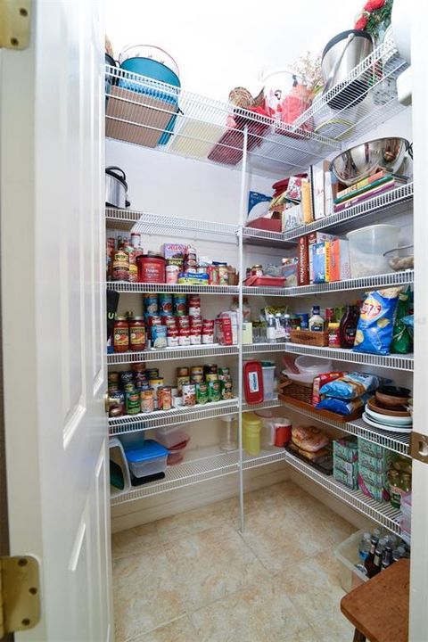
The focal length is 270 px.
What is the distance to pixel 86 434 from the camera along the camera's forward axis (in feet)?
1.90

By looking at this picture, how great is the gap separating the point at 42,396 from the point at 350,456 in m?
1.54

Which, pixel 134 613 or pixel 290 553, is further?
pixel 290 553

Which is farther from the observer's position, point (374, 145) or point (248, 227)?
point (248, 227)

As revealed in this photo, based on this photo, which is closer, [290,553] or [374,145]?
[374,145]

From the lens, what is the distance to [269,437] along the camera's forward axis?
1917 mm

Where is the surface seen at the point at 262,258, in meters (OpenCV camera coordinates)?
(0.38, -0.49, 2.07)

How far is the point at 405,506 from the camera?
3.65ft

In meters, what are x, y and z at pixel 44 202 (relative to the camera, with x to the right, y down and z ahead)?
(-0.20, -0.14, 0.32)

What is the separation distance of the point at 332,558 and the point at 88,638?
1378 millimetres

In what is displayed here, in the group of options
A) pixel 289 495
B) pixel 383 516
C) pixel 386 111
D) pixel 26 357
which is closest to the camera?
pixel 26 357

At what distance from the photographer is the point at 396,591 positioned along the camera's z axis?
864 mm

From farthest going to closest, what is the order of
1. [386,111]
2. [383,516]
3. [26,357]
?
[386,111], [383,516], [26,357]

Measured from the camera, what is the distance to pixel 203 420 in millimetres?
1891

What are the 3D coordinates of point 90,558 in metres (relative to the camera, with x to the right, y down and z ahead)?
(-0.28, 0.54, 0.61)

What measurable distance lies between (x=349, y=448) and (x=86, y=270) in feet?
4.91

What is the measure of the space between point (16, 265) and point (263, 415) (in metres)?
1.95

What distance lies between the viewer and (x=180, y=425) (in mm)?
1793

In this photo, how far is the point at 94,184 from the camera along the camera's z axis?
28.5 inches

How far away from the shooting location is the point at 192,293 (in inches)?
64.7

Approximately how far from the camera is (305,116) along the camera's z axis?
1.46 metres

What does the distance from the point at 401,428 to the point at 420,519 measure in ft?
1.69

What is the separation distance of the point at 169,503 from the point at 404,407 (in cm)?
150
